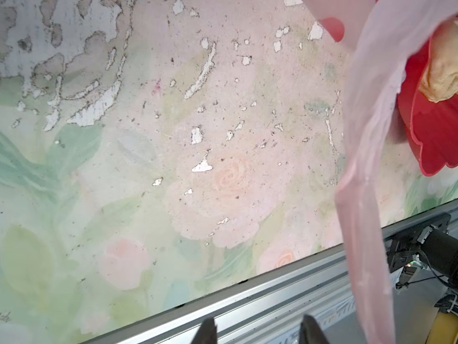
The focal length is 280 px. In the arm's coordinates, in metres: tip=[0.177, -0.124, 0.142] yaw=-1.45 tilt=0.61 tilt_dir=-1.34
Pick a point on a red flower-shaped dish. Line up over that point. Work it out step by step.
Red flower-shaped dish: pixel (444, 126)
Going straight down, the gripper lands at: (141, 177)
Offset right in the picture ≈ 0.403 m
Offset up in the picture ≈ -0.023 m, after correcting for the viewing angle (in raw pixels, the point is above the landing spot)
Picture right, in the arm's axes = (cos(yaw), sin(yaw)) = (cos(-1.45), sin(-1.45)) = (0.121, -0.993)
Picture up, in the arm's axes = (-sin(yaw), cos(yaw)) = (0.993, 0.121)
Move = offset right × picture right + offset up × picture up = 0.403 × (0.121, -0.993) + (-0.023) × (0.993, 0.121) = (0.026, -0.403) m
New position = tip + move = (0.177, -0.124) + (0.026, -0.403) = (0.203, -0.527) m
Length of the move = √(0.026² + (-0.403)²) = 0.404 m
Lined up to begin with (within 0.02 m)? 0.404 ≥ 0.02, so no
